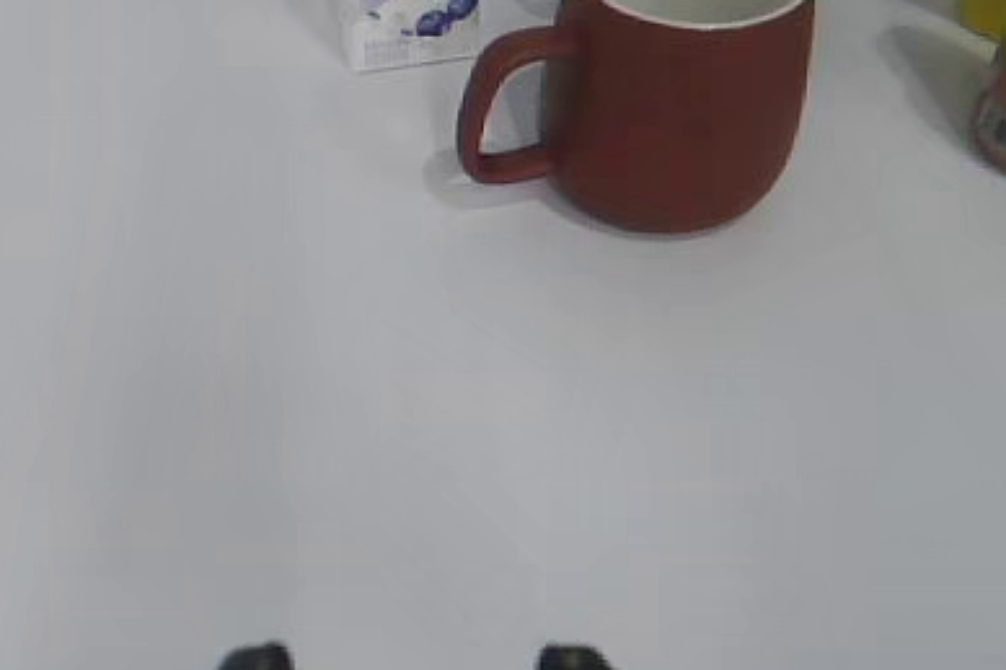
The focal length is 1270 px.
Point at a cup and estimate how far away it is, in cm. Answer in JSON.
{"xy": [676, 50], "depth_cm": 39.0}
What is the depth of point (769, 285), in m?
0.427
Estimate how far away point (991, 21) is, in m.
0.521
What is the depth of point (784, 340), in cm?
40.9
